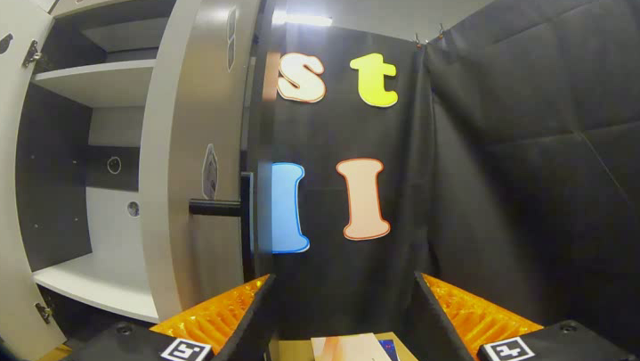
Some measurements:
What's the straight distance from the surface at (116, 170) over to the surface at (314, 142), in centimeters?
63.3 cm
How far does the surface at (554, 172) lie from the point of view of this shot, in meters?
0.558 m
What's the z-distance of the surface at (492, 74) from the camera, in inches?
29.7 in
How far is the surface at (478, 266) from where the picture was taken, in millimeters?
781 mm
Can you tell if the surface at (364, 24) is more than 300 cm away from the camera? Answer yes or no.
no
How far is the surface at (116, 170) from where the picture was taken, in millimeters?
596 mm
